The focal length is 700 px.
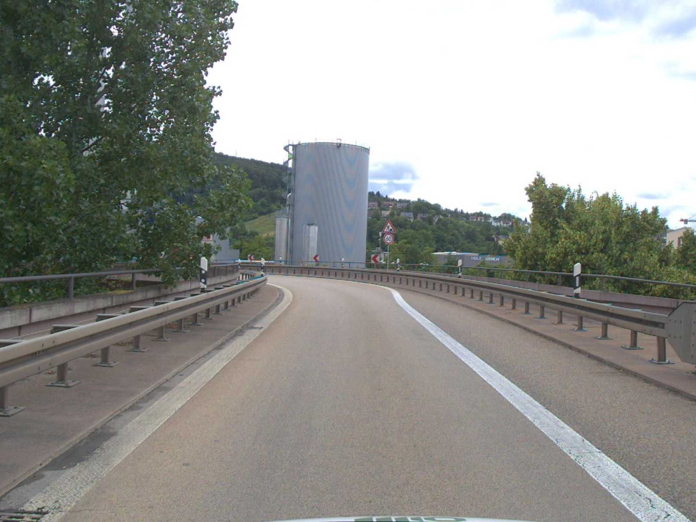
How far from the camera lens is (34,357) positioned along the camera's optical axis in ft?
19.8

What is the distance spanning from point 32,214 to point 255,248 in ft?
179

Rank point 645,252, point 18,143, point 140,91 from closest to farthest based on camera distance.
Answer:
point 18,143 → point 140,91 → point 645,252

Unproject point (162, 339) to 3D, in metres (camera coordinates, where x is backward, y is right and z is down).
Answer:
(-11.52, -3.01, 1.21)

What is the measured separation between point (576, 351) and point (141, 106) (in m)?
9.50

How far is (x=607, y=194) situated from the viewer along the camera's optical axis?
103 feet

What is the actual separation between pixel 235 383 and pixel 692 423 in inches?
194

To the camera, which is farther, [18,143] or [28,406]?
[18,143]

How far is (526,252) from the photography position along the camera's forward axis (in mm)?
29851

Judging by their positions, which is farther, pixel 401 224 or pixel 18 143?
pixel 401 224

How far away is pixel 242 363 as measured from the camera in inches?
396

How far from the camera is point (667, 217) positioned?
98.6ft

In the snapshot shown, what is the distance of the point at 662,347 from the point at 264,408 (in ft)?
24.0

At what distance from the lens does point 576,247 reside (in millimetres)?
27399

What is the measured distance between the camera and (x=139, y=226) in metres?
14.4

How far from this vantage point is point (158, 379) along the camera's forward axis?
842 centimetres

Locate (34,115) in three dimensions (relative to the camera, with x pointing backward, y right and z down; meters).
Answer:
(-11.46, -5.03, -2.24)

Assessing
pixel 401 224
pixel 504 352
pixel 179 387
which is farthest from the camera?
pixel 401 224

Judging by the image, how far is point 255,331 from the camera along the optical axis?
14.4 meters

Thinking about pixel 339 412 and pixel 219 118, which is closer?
pixel 339 412

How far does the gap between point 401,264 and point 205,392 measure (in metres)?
29.7

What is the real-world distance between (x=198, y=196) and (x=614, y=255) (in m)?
19.2

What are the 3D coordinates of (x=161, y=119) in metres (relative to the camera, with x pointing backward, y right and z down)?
(-17.71, -4.65, -3.36)
